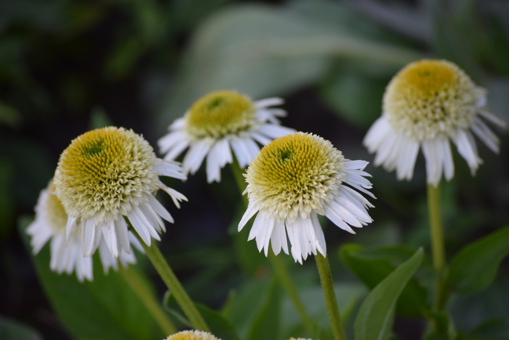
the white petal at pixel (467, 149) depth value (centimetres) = 32
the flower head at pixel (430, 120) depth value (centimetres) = 32
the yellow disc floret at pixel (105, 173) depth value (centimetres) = 28
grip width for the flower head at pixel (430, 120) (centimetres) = 6
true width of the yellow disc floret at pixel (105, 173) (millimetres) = 39
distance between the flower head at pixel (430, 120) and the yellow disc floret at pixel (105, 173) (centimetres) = 14
